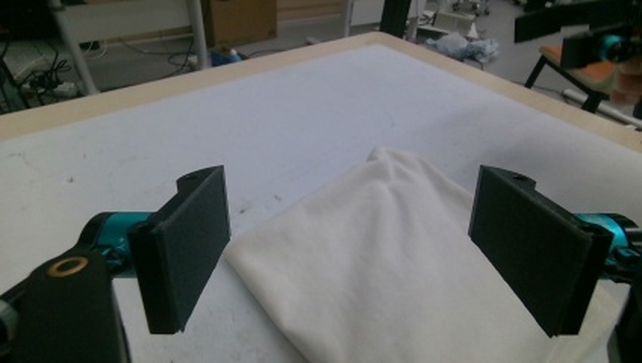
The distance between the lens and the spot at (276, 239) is 24.8 centimeters.
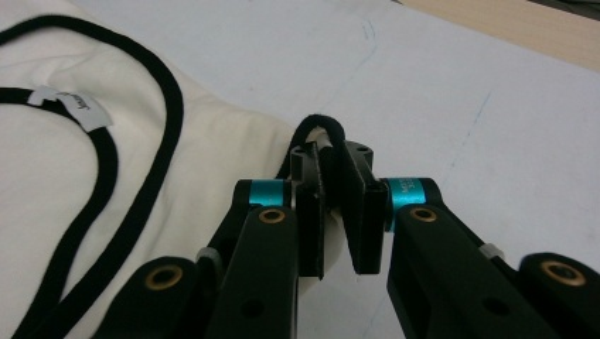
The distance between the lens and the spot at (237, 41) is 20.3 centimeters.
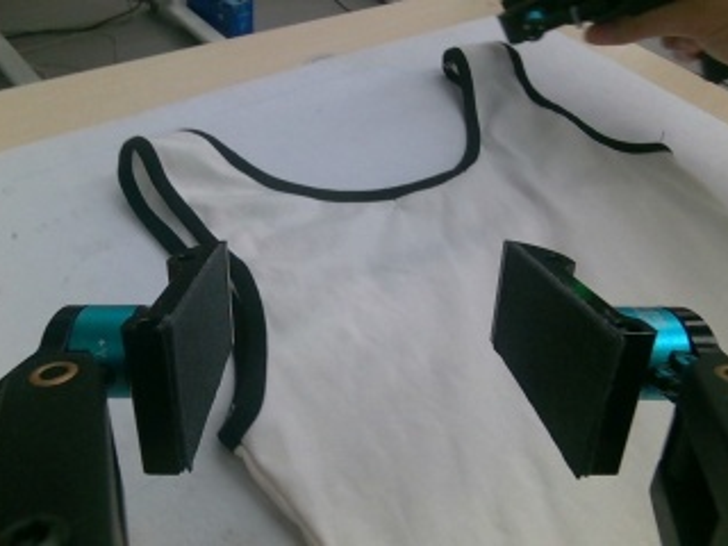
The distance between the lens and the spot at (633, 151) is 37.4 centimeters.
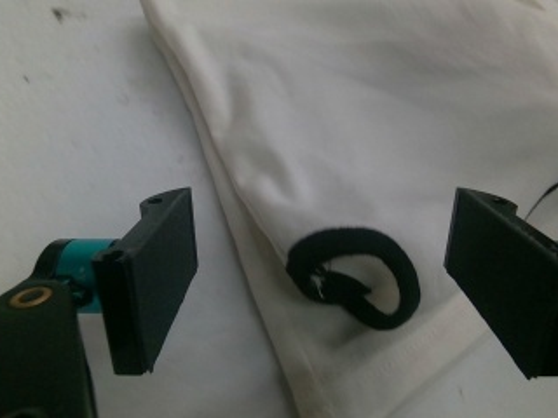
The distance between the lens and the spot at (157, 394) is 10.3 centimeters.
